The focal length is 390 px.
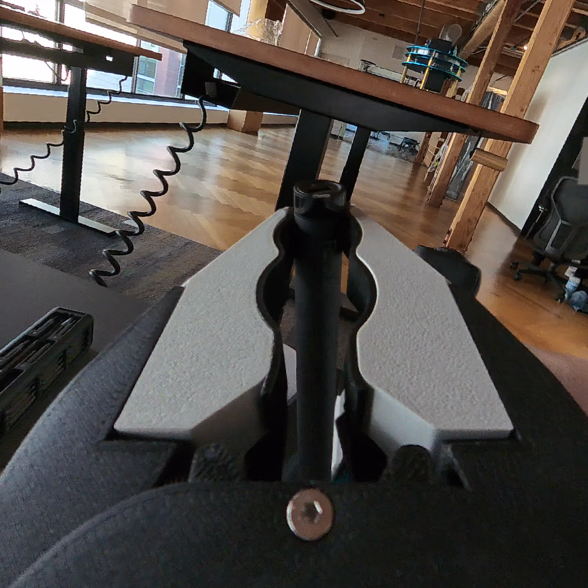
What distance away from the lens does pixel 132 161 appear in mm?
3556

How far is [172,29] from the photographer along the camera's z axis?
648mm

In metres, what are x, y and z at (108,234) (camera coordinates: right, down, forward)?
(-1.008, -0.352, 2.181)

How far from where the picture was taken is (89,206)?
2.469 metres

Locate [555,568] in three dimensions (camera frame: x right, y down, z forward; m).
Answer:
(0.031, 0.031, 0.048)

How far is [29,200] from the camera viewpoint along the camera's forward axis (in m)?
2.257

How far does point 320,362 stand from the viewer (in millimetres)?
158

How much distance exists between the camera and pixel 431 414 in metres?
0.067

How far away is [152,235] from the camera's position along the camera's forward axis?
2.324 m

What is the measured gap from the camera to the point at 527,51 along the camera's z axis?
2.853 metres

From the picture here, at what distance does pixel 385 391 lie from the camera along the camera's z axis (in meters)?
0.071

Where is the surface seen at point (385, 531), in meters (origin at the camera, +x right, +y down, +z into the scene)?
(0.012, 0.029, 0.052)
